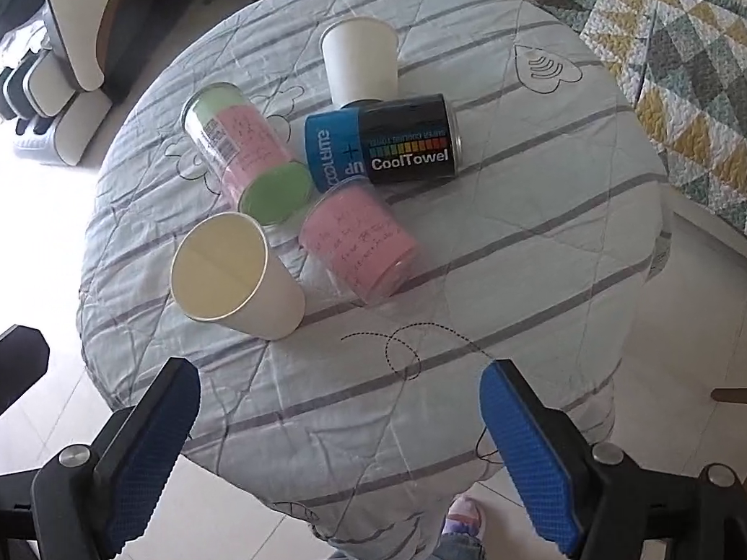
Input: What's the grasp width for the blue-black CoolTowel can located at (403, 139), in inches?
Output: Around 2 in
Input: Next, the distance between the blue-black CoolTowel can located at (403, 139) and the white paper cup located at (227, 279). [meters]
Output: Around 0.15 m
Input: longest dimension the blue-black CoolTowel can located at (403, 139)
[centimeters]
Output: Around 11 cm
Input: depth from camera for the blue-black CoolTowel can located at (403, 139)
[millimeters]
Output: Around 303 mm
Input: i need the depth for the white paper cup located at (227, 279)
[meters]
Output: Around 0.29 m
